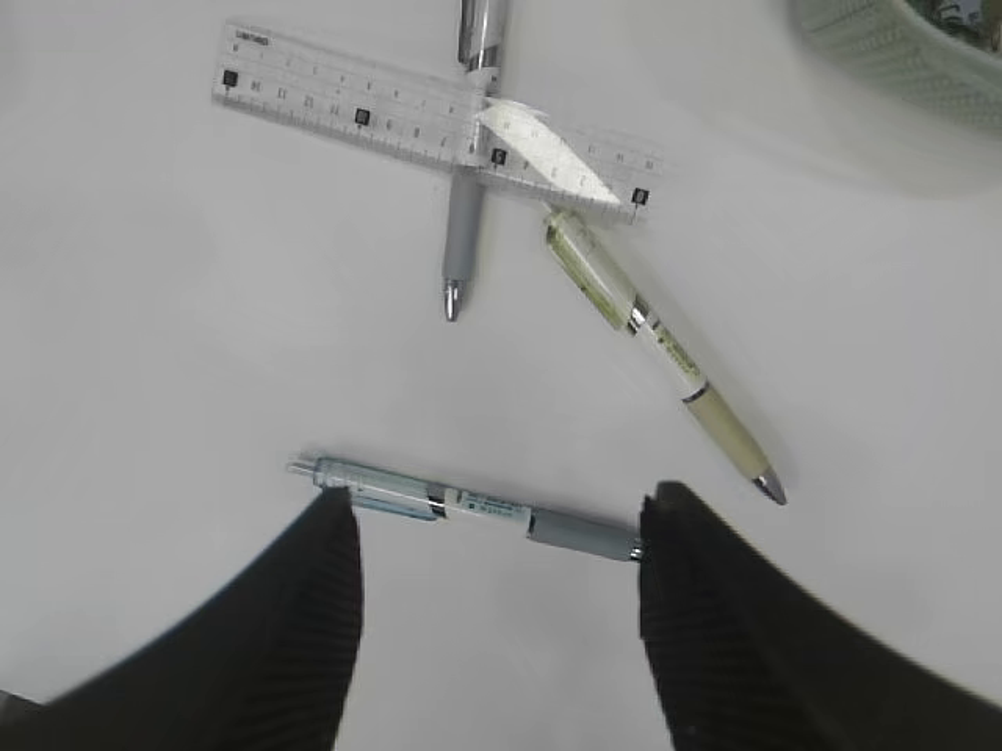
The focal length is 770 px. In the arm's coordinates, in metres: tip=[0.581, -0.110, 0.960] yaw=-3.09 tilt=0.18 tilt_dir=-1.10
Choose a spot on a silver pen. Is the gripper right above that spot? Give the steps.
Silver pen: pixel (486, 58)
Going straight down, the gripper lands at: (522, 300)
Offset right in the image ≈ -0.013 m
Offset up in the image ≈ 0.083 m
Image right, in the arm's axes = (cos(yaw), sin(yaw)) = (cos(-3.09), sin(-3.09)) = (-0.999, -0.052)
Image up, in the arm's axes = (-sin(yaw), cos(yaw)) = (0.052, -0.999)
Move = offset right · image right + offset up · image up = -0.013 · (-0.999, -0.052) + 0.083 · (0.052, -0.999) = (0.017, -0.082) m
Target = tip + move = (0.581, -0.110) + (0.017, -0.082) = (0.598, -0.192) m
Distance to move = √(0.017² + (-0.082)²) = 0.084 m
Lined up (within 0.02 m)? 0.084 ≥ 0.02, so no
